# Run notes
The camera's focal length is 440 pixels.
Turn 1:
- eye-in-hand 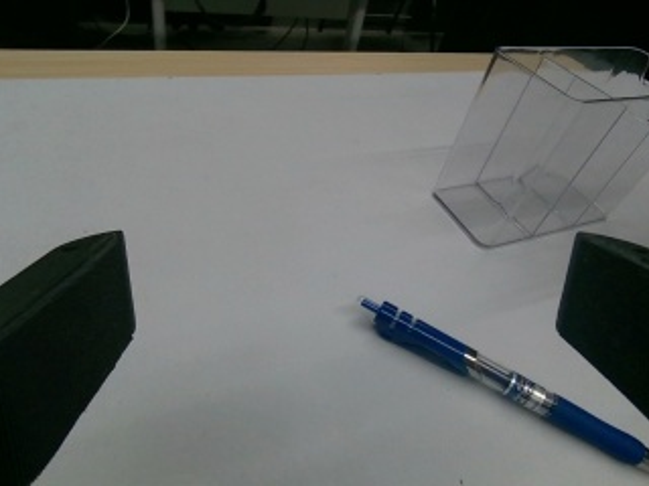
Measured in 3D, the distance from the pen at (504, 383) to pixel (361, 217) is 0.126 m.
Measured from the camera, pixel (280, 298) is 0.223 m away.
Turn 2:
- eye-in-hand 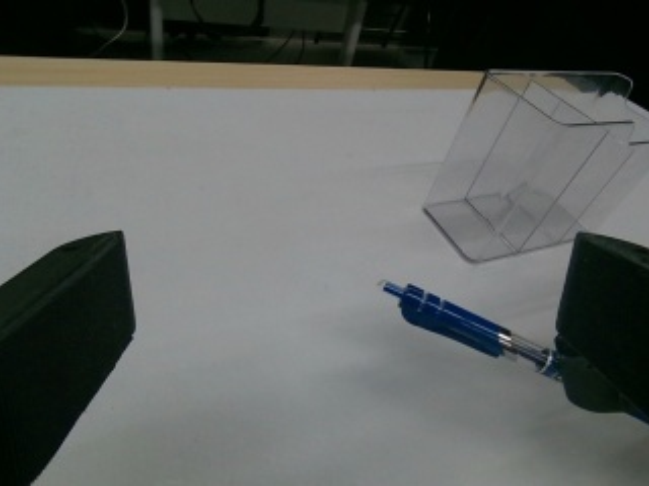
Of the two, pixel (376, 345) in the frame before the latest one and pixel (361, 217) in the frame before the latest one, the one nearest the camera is pixel (376, 345) in the frame before the latest one.
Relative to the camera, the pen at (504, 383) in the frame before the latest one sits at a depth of 0.202 m.
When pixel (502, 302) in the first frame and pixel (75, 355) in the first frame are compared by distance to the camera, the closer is pixel (75, 355) in the first frame.
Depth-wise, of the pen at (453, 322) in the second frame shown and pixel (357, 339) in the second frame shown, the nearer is the pen at (453, 322) in the second frame shown.
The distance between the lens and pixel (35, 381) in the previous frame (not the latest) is 0.060 m.
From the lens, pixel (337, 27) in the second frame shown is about 1.736 m away.
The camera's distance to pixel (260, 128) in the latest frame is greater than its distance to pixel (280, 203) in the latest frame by 0.062 m.
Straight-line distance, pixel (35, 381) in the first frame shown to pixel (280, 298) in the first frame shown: 0.165 m.
